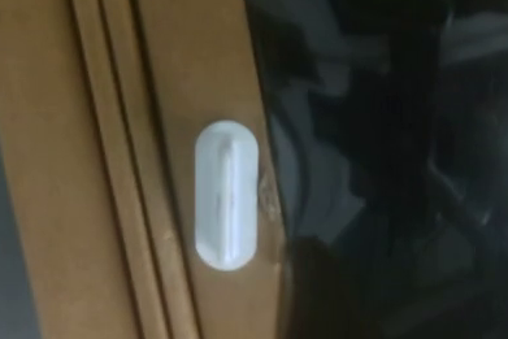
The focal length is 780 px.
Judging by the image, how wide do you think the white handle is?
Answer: 0.6 inches.
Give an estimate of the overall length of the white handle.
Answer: 1.6 inches.
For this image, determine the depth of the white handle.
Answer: 8.0 inches.
